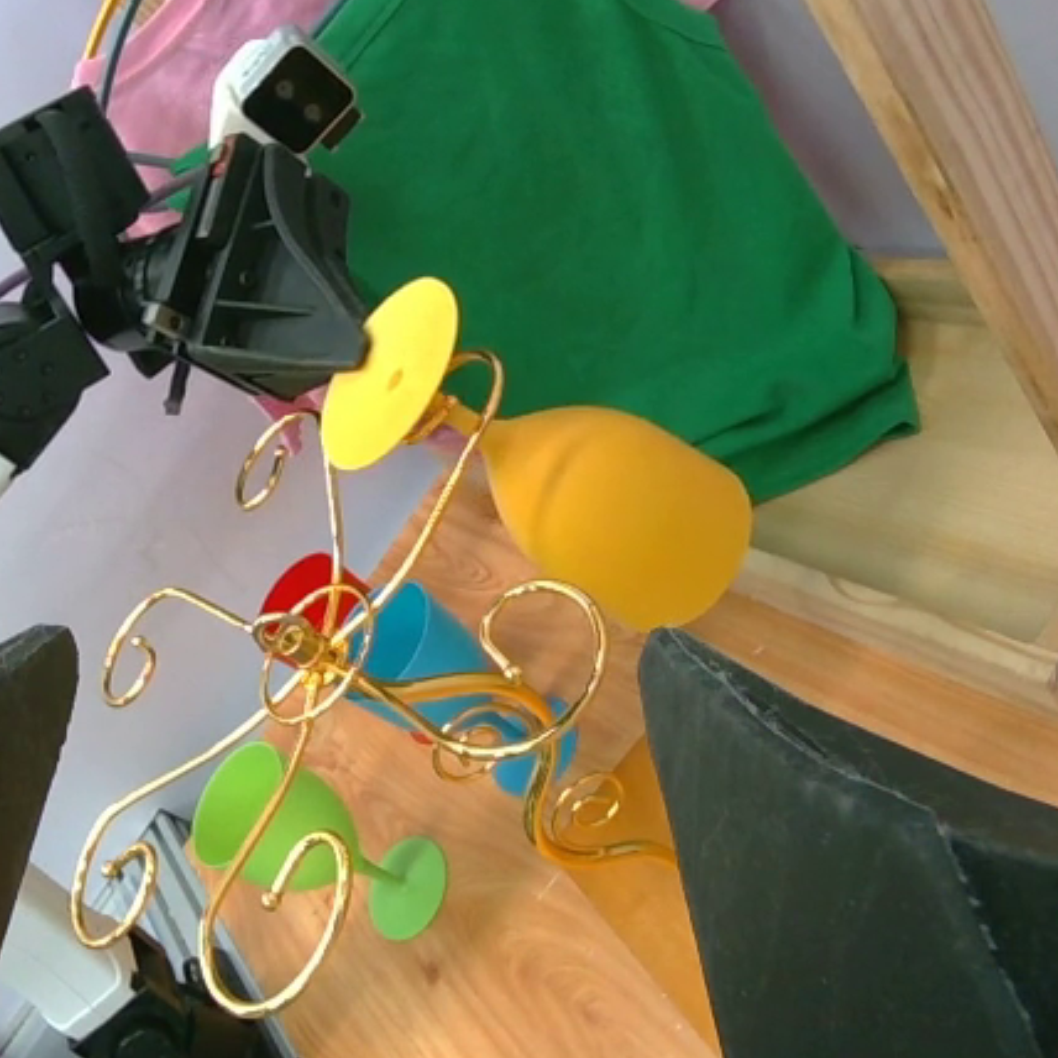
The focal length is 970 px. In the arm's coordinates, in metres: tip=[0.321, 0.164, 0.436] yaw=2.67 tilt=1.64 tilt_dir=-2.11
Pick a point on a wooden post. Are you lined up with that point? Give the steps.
Wooden post: at (901, 8)
Spot straight below the gripper: below the image
Error right in the image ≈ 0.143 m
Error up in the image ≈ 0.235 m
Image right, in the arm's axes = (cos(yaw), sin(yaw)) = (cos(2.67), sin(2.67)) = (-0.891, 0.454)
Image up, in the arm's axes = (-sin(yaw), cos(yaw)) = (-0.454, -0.891)
Move = error right × image right + error up × image up = 0.143 × (-0.891, 0.454) + 0.235 × (-0.454, -0.891) = (-0.234, -0.144) m
Goal = tip + move = (0.321, 0.164) + (-0.234, -0.144) = (0.087, 0.020) m
Length of the move = √((-0.234)² + (-0.144)²) = 0.275 m
Lined up (within 0.02 m)? 0.275 ≥ 0.02, so no
